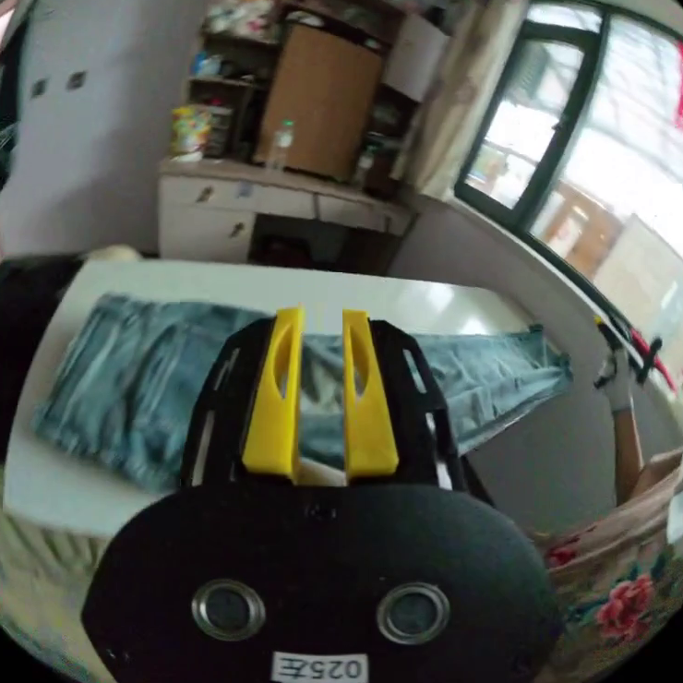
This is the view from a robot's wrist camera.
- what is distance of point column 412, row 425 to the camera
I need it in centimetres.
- Point column 412, row 425 sits about 7.4 centimetres away.
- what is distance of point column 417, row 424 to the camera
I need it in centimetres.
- Point column 417, row 424 sits about 7.4 centimetres away.
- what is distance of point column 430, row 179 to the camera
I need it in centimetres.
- Point column 430, row 179 sits about 101.0 centimetres away.
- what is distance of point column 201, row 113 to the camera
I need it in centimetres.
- Point column 201, row 113 sits about 75.7 centimetres away.
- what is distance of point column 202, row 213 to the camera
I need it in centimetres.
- Point column 202, row 213 sits about 89.6 centimetres away.
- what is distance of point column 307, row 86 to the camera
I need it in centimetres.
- Point column 307, row 86 sits about 78.3 centimetres away.
